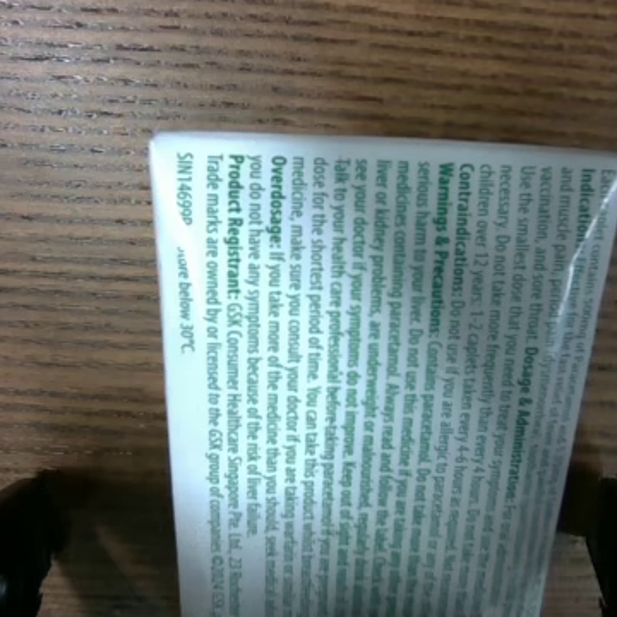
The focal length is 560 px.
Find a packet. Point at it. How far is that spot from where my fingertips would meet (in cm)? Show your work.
Where the fingertips would meet: at (320, 506), depth ≈ 9.5 cm
Packet: at (383, 264), depth ≈ 8.6 cm
Ahead = object depth - fingertip depth = 8.6 - 9.5 = -0.9 cm
Right of the fingertips ≈ 1.0 cm
Down from the fingertips ≈ -4.1 cm
Straight-line distance = √(ahead² + right² + down²) = √((-0.9)² + 1.0² + (-4.1)²) = 4.3 cm
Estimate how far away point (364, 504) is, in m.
0.099
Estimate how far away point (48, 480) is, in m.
0.102
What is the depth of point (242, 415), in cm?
9.4
